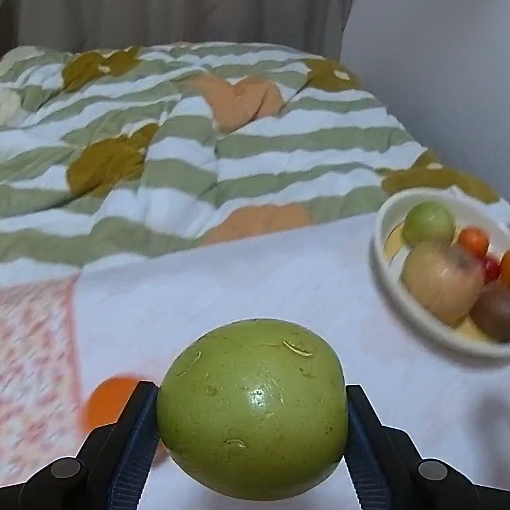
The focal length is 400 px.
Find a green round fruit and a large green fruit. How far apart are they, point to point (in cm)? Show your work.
Green round fruit: pixel (429, 221), depth ~ 35.4 cm
Large green fruit: pixel (252, 407), depth ~ 9.2 cm
Offset across the image ~ 19.4 cm
Depth offset = 35.4 - 9.2 = 26.2 cm
Straight-line distance = sqrt(offset across the image**2 + depth offset**2) = sqrt(19.4**2 + 26.2**2) = 32.6 cm
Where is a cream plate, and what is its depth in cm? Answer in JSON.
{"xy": [469, 212], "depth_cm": 40.5}
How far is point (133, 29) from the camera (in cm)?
109.0
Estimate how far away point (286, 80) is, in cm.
92.0
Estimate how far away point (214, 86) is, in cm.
81.7
